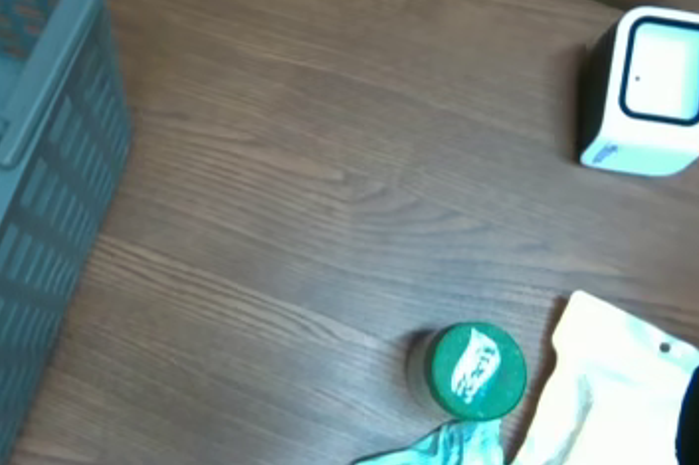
Question: Estimate how far from the lens the jar is. Reply in plain English.
Answer: Estimated at 43.4cm.

Question: Tell me the width of the jar in the real world. Reply in plain English.
Answer: Roughly 8.7cm.

